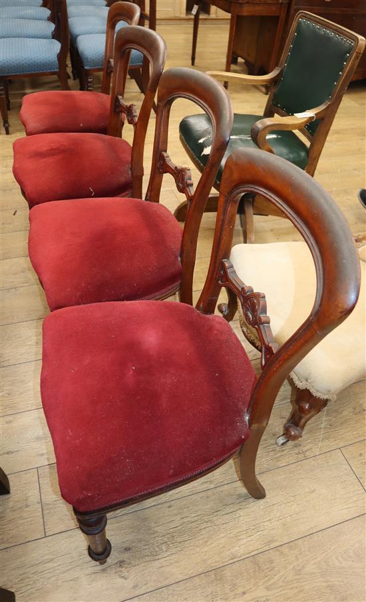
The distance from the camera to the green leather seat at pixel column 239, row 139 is 87 inches.
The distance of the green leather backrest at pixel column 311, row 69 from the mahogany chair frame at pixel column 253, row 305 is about 52 inches.
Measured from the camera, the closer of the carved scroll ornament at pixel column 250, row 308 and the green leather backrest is the carved scroll ornament.
